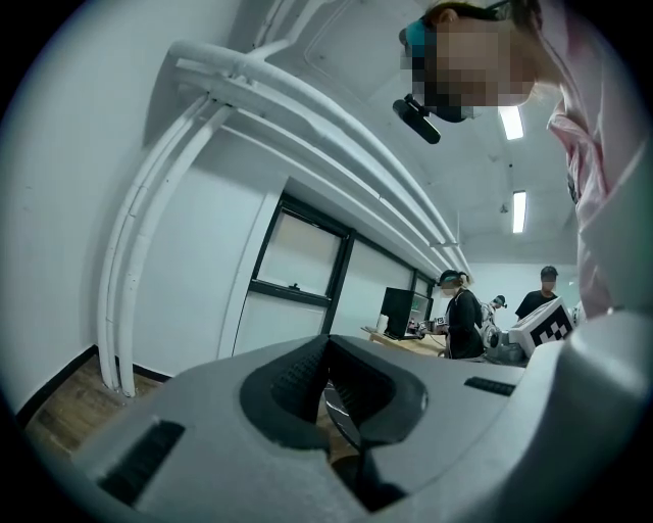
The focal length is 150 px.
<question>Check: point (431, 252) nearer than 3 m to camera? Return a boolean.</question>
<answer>True</answer>
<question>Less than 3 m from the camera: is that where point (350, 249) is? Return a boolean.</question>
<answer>True</answer>
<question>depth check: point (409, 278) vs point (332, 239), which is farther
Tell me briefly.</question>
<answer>The farther one is point (409, 278).</answer>
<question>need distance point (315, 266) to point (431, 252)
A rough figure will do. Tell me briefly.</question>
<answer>About 2.0 m.</answer>
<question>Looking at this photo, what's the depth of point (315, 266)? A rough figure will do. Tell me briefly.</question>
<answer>About 1.6 m from the camera.</answer>
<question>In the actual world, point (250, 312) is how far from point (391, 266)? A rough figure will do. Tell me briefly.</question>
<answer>Straight line: 2.0 m.</answer>
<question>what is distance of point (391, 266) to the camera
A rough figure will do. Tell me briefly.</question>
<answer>Point (391, 266) sits about 2.3 m away.</answer>
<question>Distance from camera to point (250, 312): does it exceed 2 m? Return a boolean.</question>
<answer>False</answer>
